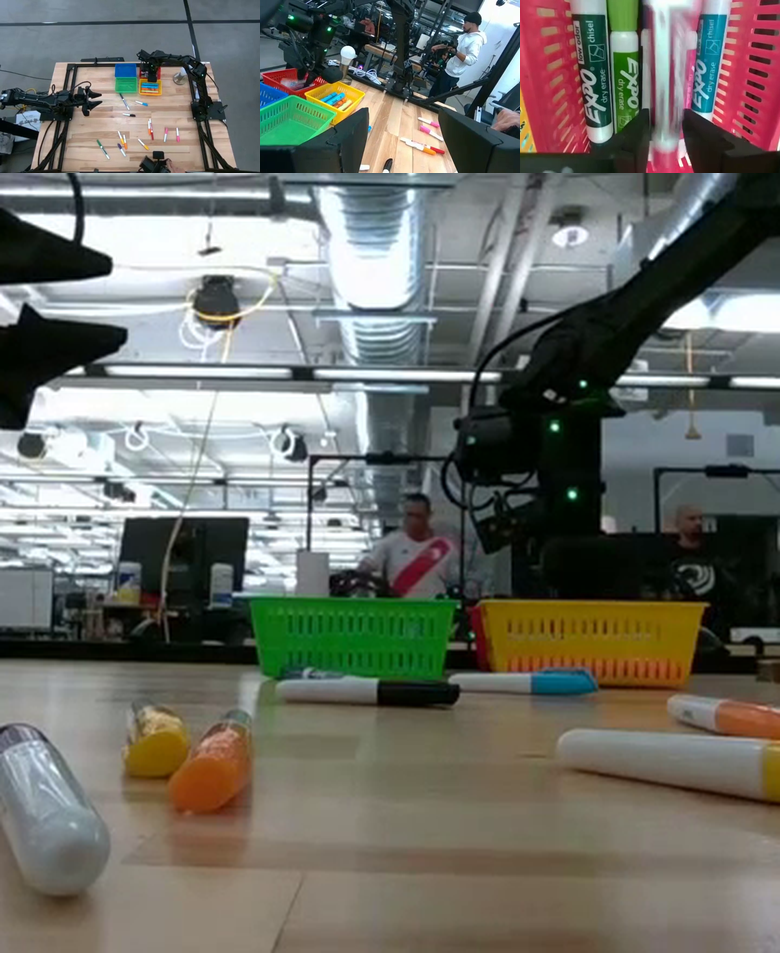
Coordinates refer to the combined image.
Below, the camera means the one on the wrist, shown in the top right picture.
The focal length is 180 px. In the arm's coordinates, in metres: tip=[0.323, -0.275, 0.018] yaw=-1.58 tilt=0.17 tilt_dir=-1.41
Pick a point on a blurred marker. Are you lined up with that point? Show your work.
Blurred marker: at (665, 83)
Where the gripper would land: (665, 114)
Error right in the image: about -0.002 m
Error up in the image: about 0.022 m
Image right, in the arm's axes = (cos(yaw), sin(yaw)) = (cos(-1.58), sin(-1.58)) = (-0.009, -1.000)
Image up, in the arm's axes = (-sin(yaw), cos(yaw)) = (1.000, -0.009)
Move = error right * image right + error up * image up = -0.002 * (-0.009, -1.000) + 0.022 * (1.000, -0.009) = (0.022, 0.002) m
Target = tip + move = (0.323, -0.275) + (0.022, 0.002) = (0.345, -0.273) m
Length of the move = sqrt(0.022^2 + 0.002^2) = 0.022 m
Lined up (within 0.02 m)? 0.022 >= 0.02, so no
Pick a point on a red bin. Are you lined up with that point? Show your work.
Red bin: at (746, 66)
Where the gripper would land: (665, 114)
Error right in the image: about 0.047 m
Error up in the image: about 0.029 m
Image right, in the arm's axes = (cos(yaw), sin(yaw)) = (cos(-1.58), sin(-1.58)) = (-0.009, -1.000)
Image up, in the arm's axes = (-sin(yaw), cos(yaw)) = (1.000, -0.009)
Move = error right * image right + error up * image up = 0.047 * (-0.009, -1.000) + 0.029 * (1.000, -0.009) = (0.029, -0.047) m
Target = tip + move = (0.323, -0.275) + (0.029, -0.047) = (0.352, -0.322) m
Length of the move = sqrt(0.029^2 + (-0.047)^2) = 0.055 m
Lined up (within 0.02 m)? 0.055 >= 0.02, so no
